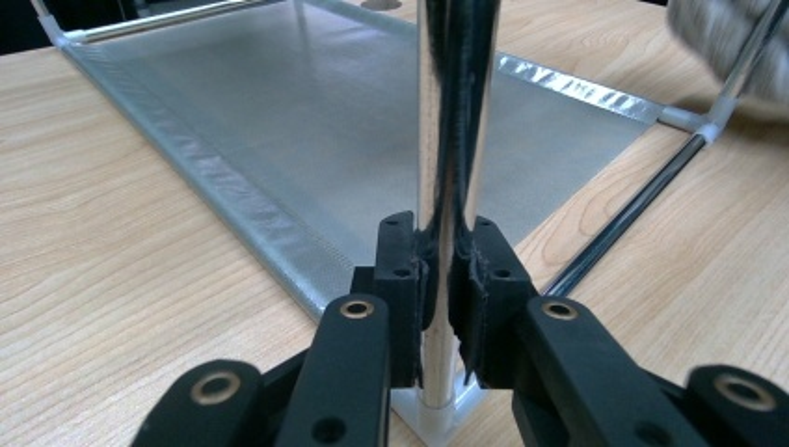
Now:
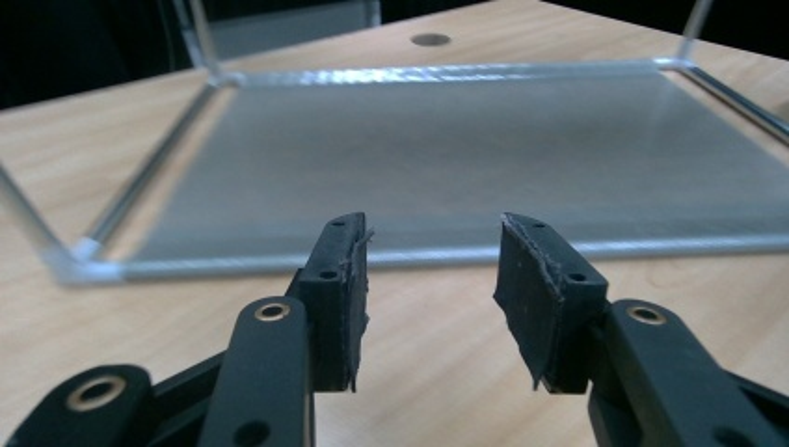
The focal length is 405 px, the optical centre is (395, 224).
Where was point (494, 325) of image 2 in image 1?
hidden
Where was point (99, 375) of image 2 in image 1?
on the gripper
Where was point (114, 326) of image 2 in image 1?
out of view
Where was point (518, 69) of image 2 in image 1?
hidden
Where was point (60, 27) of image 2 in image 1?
out of view
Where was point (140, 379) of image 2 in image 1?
on the gripper
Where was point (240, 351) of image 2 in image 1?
on the gripper
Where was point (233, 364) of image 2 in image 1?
on the gripper
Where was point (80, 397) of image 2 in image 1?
on the gripper
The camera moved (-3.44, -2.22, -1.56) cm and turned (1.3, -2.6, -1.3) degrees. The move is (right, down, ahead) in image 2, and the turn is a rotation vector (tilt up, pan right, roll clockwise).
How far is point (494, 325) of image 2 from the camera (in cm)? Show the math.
In image 1: hidden, so can't triangulate
Estimated depth: about 19.4 cm
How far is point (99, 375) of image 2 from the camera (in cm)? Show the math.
In image 1: it moves with the camera, so can't triangulate
Estimated depth: about 5.7 cm
